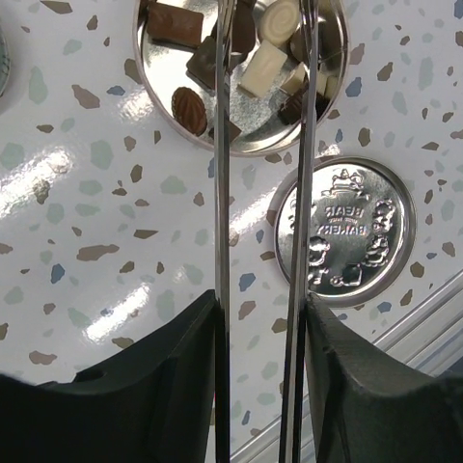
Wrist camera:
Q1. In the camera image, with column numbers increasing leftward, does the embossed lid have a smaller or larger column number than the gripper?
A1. Smaller

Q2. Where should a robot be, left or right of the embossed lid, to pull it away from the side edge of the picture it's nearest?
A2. Left

